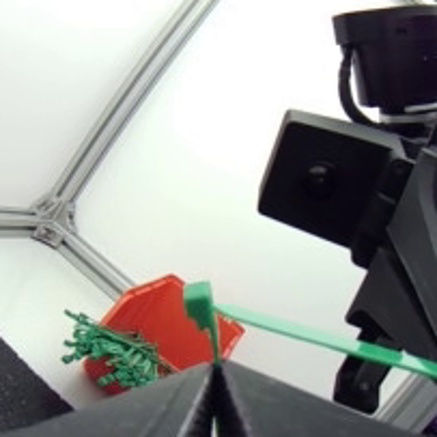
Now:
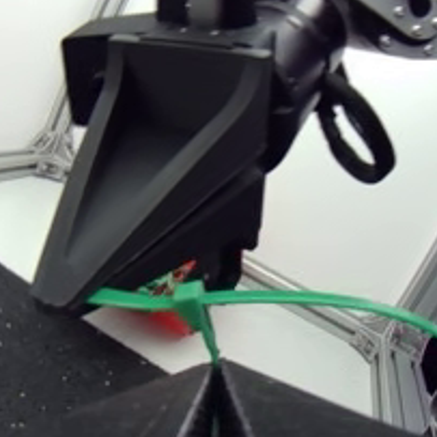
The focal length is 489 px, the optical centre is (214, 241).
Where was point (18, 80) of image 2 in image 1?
[35, 141]
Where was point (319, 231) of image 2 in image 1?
[301, 346]
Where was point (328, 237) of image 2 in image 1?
[308, 353]
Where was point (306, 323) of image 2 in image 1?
hidden
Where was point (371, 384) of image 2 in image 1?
out of view
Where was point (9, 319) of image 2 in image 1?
out of view
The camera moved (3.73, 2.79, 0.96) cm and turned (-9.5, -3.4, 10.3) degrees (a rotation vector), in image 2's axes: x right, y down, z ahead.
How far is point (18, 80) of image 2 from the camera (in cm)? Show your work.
In image 1: (35, 141)
Lens distortion: too large to triangulate
Depth by eye ≈ 72.8 cm
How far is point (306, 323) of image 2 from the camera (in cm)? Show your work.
In image 1: hidden, so can't triangulate
Depth by eye ≈ 79.2 cm
